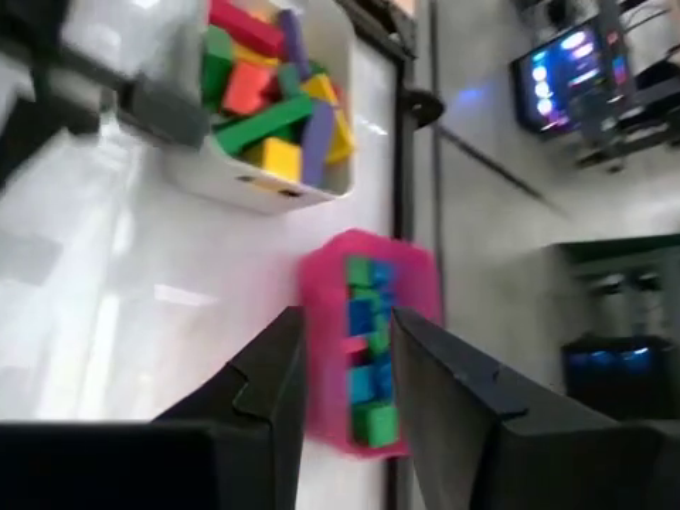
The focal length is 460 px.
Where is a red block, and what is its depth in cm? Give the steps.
Position in the image: (245, 99)
Edges: (242, 114), (255, 66)
Span in pixels = √((255 - 242)² + (114 - 66)²) = 50 px
Actual span ≈ 3.3 cm
Distance from the camera = focal length × actual span / span in pixels = 460 × 3.3 / 50 = 30.4 cm
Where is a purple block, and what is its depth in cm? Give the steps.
Position in the image: (320, 125)
Edges: (305, 184), (325, 102)
Span in pixels = √((325 - 305)² + (184 - 102)²) = 84 px
Actual span ≈ 6.7 cm
Distance from the camera = focal length × actual span / span in pixels = 460 × 6.7 / 84 = 36.7 cm
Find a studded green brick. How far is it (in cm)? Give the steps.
Position in the image: (374, 417)
Edges: (373, 402), (376, 446)
Span in pixels = √((376 - 373)² + (446 - 402)²) = 44 px
Actual span ≈ 3.4 cm
Distance from the camera = focal length × actual span / span in pixels = 460 × 3.4 / 44 = 35.5 cm
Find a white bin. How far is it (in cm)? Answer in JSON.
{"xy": [207, 172], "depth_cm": 33.5}
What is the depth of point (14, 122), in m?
0.16
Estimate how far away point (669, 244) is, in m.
2.46
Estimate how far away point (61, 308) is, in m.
0.30
